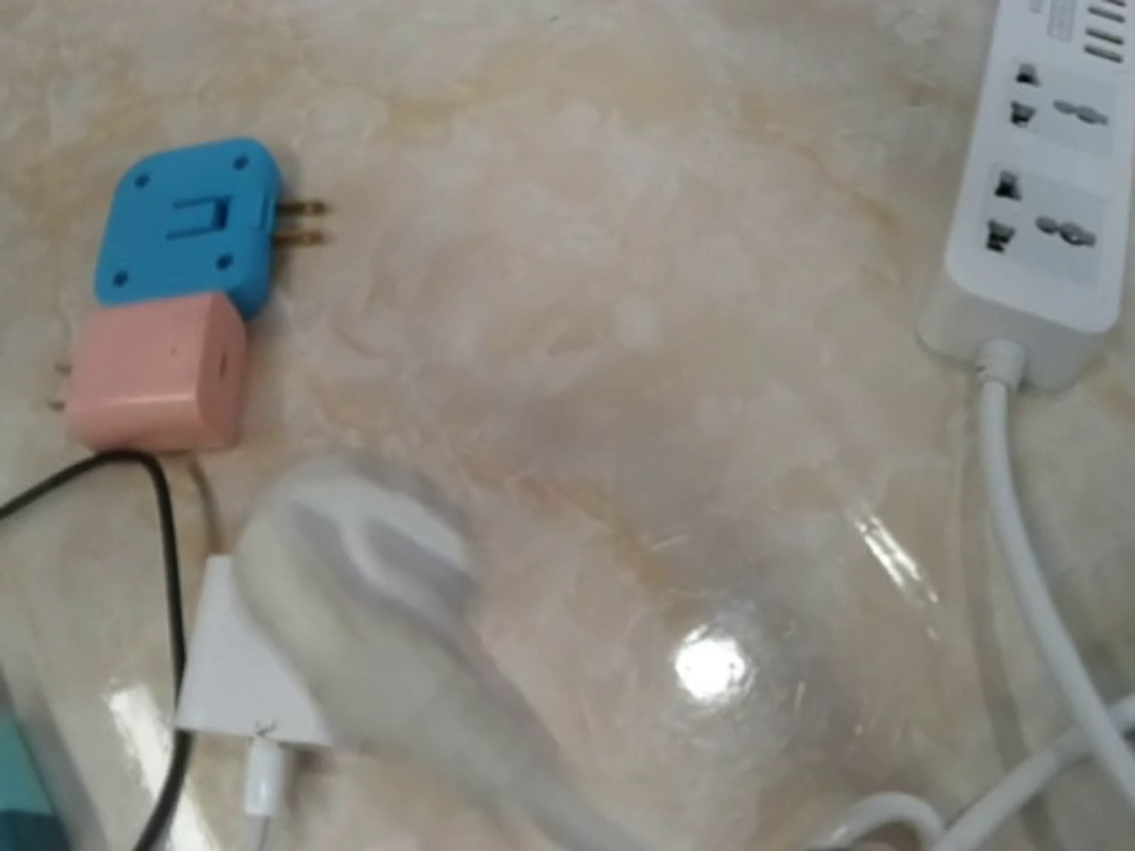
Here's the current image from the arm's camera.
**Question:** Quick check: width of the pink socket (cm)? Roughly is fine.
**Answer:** ~5 centimetres

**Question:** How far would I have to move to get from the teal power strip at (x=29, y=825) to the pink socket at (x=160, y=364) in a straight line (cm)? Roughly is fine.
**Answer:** ~13 centimetres

